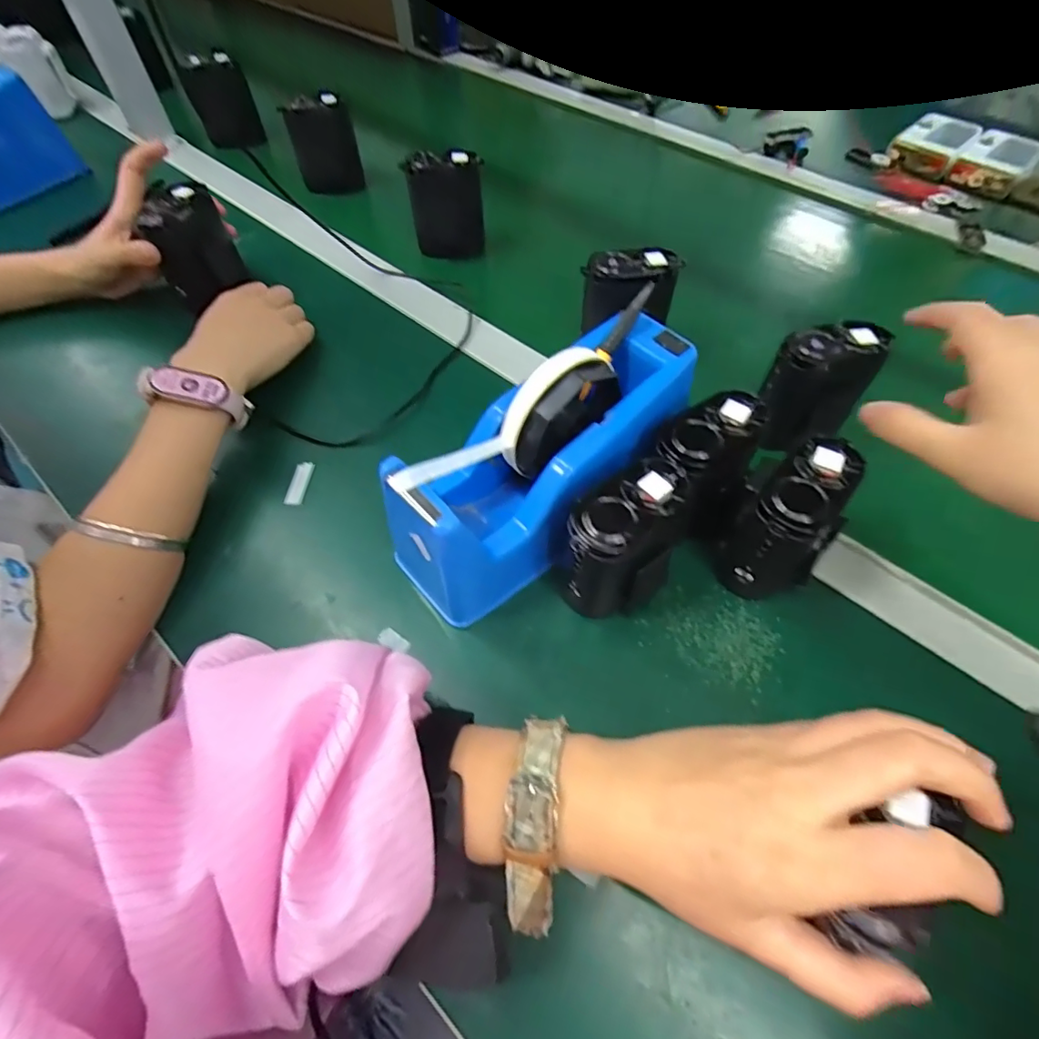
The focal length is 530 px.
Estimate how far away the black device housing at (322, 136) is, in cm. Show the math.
Edge pixels: (317, 90), (351, 193)
Real span ~ 12.0 cm
Span in the image = sqrt((351 - 317)**2 + (193 - 90)**2) = 108 px
Distance = focal length * real span / span in the image = 530 * 12.0 / 108 = 58.9 cm
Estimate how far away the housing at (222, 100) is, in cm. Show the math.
Edge pixels: (200, 54), (245, 150)
Real span ~ 13.4 cm
Span in the image = sqrt((245 - 200)**2 + (150 - 54)**2) = 106 px
Distance = focal length * real span / span in the image = 530 * 13.4 / 106 = 67.0 cm
